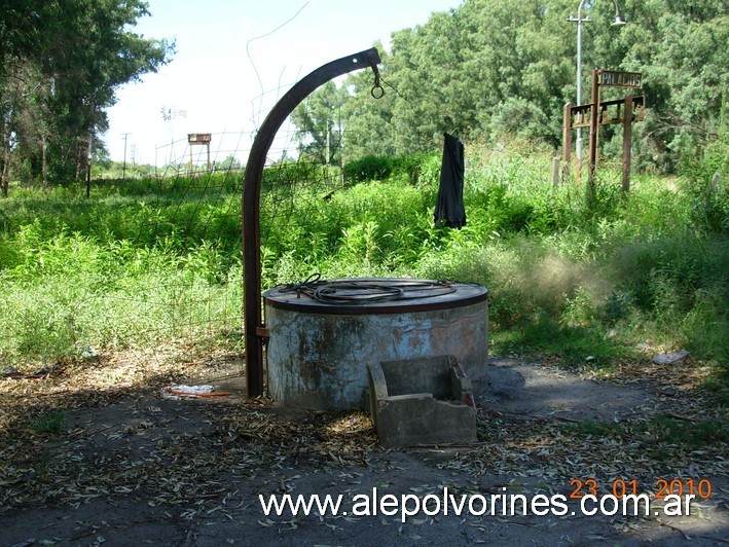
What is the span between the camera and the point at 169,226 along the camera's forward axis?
1083 centimetres

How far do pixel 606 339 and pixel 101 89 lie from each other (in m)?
30.9

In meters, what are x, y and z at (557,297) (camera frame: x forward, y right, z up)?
(8.14, 2.25, -0.28)

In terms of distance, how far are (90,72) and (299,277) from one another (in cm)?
2396

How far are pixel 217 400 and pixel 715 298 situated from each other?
4.92 meters

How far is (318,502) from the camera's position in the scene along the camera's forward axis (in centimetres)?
385

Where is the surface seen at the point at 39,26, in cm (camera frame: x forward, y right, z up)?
(1385, -643, 490)

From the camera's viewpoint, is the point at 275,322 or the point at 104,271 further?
the point at 104,271

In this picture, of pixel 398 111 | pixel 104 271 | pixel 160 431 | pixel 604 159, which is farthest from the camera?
pixel 398 111

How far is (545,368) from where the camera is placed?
6.69 metres

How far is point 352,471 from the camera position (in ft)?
14.0

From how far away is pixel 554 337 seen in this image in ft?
24.7

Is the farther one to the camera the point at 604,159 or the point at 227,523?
the point at 604,159

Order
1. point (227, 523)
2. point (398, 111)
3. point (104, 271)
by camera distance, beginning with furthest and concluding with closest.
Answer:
point (398, 111) > point (104, 271) > point (227, 523)

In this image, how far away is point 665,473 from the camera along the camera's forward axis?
4076 mm

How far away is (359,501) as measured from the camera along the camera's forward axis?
3840 mm

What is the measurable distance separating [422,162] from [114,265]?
1053cm

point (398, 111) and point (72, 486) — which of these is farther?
point (398, 111)

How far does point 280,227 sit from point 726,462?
7370 mm

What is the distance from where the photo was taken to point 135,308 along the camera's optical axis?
309 inches

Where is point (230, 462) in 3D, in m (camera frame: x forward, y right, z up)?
(4.46, -0.85, -1.20)

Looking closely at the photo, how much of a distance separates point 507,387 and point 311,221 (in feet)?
18.2

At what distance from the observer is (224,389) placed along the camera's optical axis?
20.1 feet
